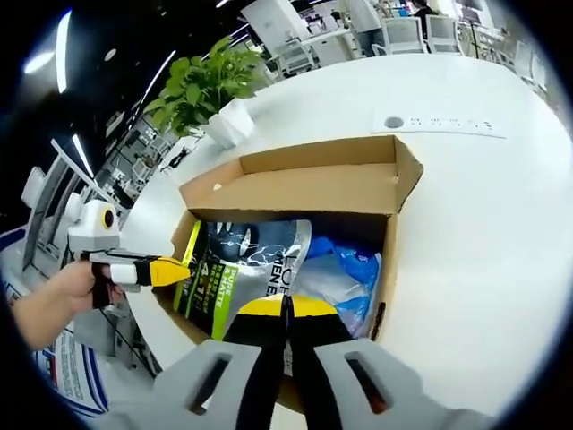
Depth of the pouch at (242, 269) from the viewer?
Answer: Approximately 155 mm.
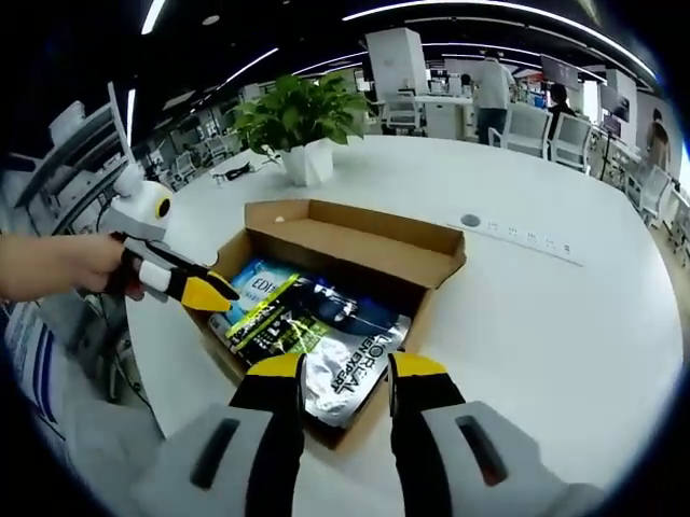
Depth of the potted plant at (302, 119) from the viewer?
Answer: Approximately 480 mm.
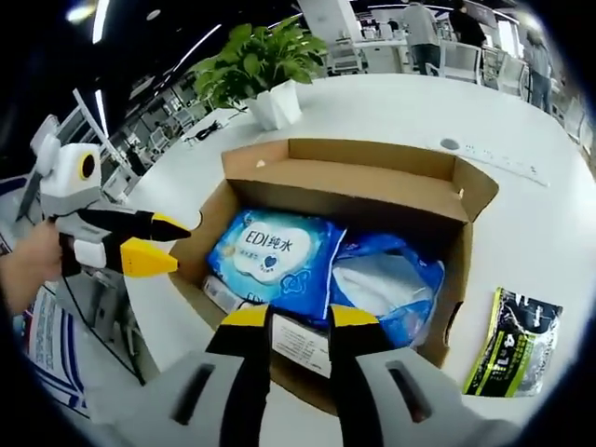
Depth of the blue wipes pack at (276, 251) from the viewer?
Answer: Approximately 218 mm.
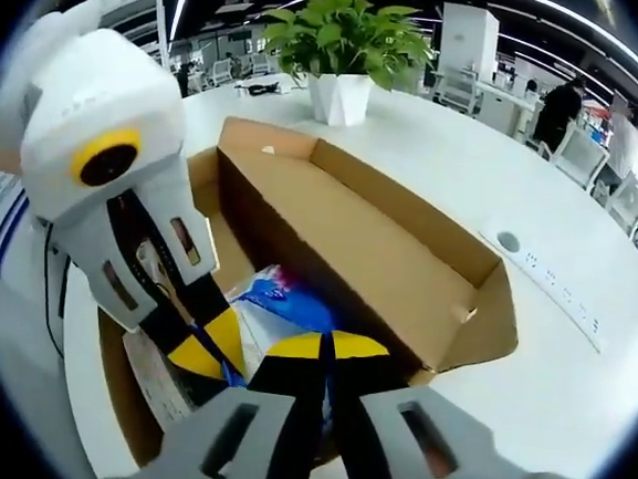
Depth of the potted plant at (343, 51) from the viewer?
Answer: Approximately 347 mm.
